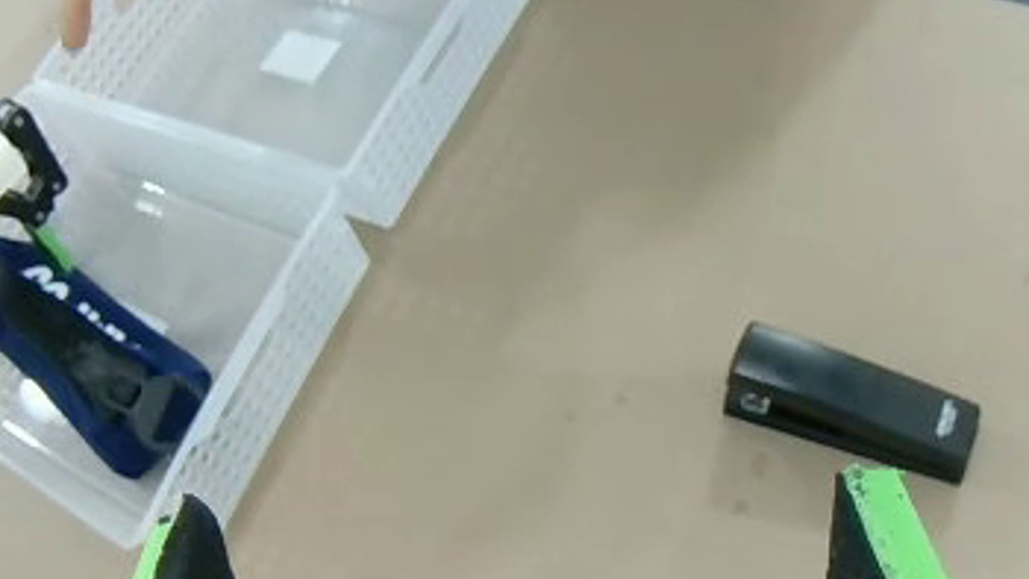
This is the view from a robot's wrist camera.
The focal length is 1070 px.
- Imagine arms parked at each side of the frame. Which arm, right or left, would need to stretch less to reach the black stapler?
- right
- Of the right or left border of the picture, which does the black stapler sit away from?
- left
